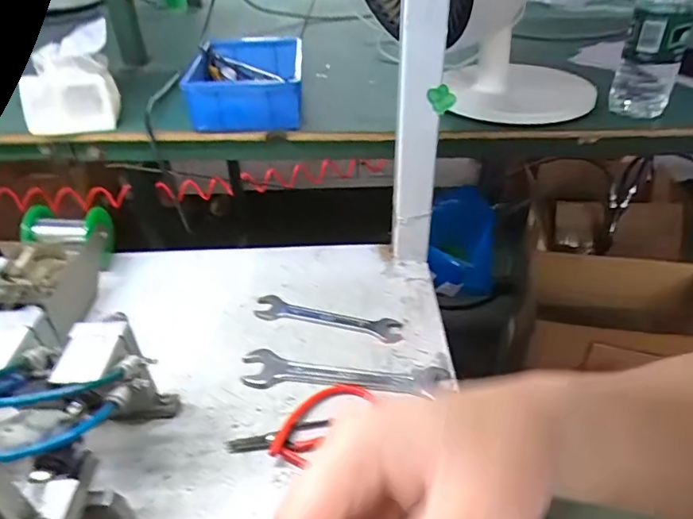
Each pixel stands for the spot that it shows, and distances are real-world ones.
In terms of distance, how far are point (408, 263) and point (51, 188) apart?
5.035 feet

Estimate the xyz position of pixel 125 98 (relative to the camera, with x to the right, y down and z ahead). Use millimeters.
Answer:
(-400, -292, 914)

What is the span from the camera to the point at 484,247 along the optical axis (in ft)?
3.272

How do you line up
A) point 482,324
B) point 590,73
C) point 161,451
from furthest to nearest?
point 482,324 → point 590,73 → point 161,451

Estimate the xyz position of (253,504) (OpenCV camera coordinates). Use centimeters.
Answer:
(-7.3, 19.1, 39.2)

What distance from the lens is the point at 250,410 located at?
0.460 meters

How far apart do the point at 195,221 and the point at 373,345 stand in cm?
156.0

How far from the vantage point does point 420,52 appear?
0.467 m

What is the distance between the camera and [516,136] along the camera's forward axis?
0.643m

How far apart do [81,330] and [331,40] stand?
0.854 metres

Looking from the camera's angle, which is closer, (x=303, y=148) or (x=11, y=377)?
(x=11, y=377)

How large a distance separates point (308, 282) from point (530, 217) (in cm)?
140.7

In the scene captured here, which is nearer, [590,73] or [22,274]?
[22,274]

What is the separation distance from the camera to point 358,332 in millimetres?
530

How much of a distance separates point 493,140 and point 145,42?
62.5cm

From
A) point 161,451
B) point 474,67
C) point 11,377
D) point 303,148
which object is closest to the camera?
point 11,377

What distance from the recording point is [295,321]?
21.39 inches

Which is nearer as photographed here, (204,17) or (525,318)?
(204,17)

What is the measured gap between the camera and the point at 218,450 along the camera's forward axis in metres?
0.430

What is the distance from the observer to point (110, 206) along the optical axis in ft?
5.835

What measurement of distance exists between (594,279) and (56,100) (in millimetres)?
1052

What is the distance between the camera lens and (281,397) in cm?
46.7

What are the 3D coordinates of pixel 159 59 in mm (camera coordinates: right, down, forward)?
(-335, -358, 902)
